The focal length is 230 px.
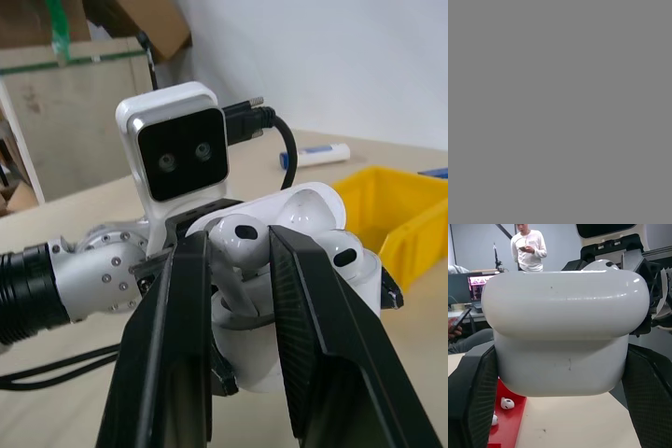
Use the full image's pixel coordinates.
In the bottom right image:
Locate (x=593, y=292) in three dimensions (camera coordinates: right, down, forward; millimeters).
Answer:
(10, -14, 73)

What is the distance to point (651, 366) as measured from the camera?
76 millimetres

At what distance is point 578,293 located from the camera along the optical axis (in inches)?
2.85

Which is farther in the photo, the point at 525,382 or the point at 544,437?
the point at 544,437

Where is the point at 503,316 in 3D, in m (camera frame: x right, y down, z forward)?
(-0.018, -0.006, 0.073)

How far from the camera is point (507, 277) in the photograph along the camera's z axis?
3.00 inches

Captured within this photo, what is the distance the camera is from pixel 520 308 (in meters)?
0.071

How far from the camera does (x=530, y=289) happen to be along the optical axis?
73 millimetres

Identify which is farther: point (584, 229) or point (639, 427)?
point (584, 229)

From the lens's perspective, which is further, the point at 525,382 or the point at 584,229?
the point at 584,229

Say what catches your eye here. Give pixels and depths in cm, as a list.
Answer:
- open white case (566, 328): 7.4 cm

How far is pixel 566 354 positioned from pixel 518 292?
0.028 metres

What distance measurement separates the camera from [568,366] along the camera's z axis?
0.087 m

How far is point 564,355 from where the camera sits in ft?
0.278

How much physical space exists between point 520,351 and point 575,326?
0.95 inches

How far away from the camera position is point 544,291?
0.237 feet

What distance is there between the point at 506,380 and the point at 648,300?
2.33 inches

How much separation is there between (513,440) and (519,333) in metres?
0.252
